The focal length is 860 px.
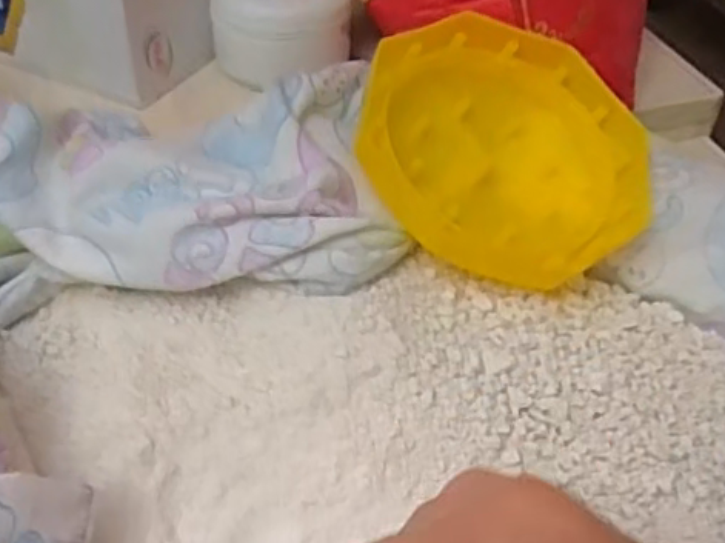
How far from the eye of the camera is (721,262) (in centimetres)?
43.4

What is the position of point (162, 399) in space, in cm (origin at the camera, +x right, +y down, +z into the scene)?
(-8.7, 5.6, 37.2)

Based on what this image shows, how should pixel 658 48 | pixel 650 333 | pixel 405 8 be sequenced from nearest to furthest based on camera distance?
pixel 650 333
pixel 405 8
pixel 658 48

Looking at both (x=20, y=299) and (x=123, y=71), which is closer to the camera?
(x=20, y=299)

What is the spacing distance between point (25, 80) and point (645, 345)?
418 millimetres

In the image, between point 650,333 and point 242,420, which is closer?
point 242,420

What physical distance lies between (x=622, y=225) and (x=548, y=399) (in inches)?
4.12

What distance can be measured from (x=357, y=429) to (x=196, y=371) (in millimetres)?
78

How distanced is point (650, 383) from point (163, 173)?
0.782 ft

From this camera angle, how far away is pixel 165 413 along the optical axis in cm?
36.6

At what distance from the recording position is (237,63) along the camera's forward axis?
54.5cm

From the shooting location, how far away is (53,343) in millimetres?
406

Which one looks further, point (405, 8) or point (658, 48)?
point (658, 48)

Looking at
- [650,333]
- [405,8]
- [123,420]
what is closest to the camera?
[123,420]

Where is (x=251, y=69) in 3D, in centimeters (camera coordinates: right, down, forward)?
(-7.1, -12.8, 54.2)

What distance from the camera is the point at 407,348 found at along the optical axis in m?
0.370

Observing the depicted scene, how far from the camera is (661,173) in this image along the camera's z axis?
1.487 feet

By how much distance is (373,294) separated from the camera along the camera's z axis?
384mm

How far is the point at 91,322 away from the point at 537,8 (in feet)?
0.960

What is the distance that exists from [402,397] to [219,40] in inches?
11.75

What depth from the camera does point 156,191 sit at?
1.319 feet

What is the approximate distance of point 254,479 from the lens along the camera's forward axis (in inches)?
14.31

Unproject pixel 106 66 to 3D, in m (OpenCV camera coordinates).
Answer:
(-0.159, -0.127, 0.521)
